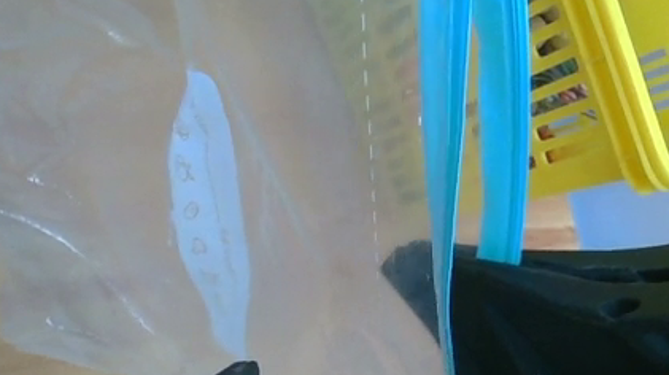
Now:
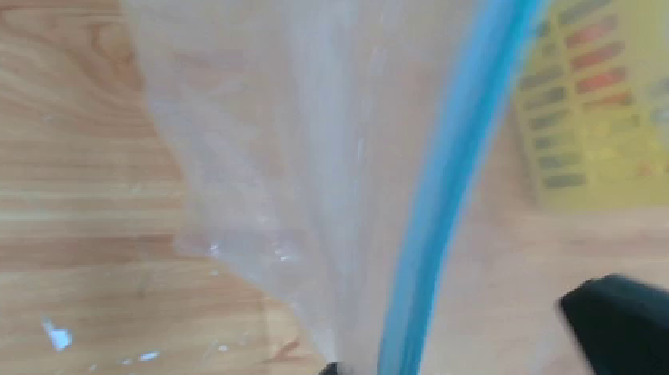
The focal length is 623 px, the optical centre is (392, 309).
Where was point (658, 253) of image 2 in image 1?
hidden
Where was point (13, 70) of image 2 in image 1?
out of view
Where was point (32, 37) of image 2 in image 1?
out of view
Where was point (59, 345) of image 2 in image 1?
out of view
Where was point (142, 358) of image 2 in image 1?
out of view
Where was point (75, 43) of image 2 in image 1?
out of view
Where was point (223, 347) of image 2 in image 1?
out of view
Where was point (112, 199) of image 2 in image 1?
out of view
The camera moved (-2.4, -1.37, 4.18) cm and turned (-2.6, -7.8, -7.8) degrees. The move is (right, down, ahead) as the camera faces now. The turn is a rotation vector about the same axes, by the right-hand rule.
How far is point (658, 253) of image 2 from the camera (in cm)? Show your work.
Match in image 1: hidden, so can't triangulate
Depth by eye ≈ 56.8 cm
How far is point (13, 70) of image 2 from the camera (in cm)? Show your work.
Match in image 1: out of view, so can't triangulate
Depth by eye ≈ 28.0 cm
